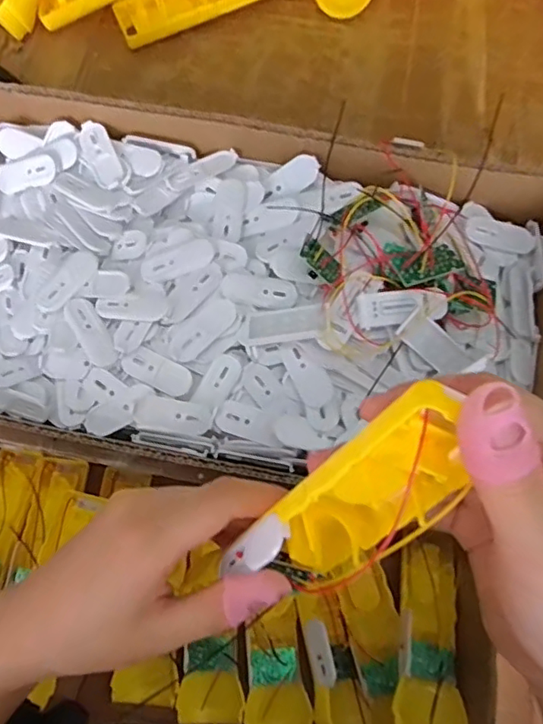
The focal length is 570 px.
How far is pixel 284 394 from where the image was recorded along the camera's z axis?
0.35 meters

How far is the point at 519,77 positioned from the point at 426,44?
8.0 cm

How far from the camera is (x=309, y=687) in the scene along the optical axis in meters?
0.41

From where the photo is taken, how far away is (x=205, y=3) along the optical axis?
0.51 m

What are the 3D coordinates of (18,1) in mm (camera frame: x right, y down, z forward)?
(-203, -282, 483)

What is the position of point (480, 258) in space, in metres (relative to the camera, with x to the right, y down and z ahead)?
(0.135, -0.065, 0.395)

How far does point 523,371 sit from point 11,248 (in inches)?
13.53

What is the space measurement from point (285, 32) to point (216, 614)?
0.48m

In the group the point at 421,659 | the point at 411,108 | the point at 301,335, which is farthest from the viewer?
the point at 411,108

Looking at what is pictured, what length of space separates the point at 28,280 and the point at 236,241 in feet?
0.46

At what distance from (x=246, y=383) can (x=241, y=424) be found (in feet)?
0.08

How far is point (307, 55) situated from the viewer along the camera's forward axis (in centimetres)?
51.3

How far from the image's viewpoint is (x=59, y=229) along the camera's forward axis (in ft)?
1.27

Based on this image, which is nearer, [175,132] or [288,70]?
[175,132]

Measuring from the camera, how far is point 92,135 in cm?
40.7

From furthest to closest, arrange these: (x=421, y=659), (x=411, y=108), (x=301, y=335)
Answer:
(x=411, y=108)
(x=421, y=659)
(x=301, y=335)

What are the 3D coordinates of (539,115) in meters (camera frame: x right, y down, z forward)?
(0.211, -0.191, 0.501)

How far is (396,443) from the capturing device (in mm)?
193

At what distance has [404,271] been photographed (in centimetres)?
35.7

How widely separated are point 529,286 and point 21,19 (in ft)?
1.47

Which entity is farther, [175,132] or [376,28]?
[376,28]

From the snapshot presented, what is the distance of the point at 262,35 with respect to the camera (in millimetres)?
521
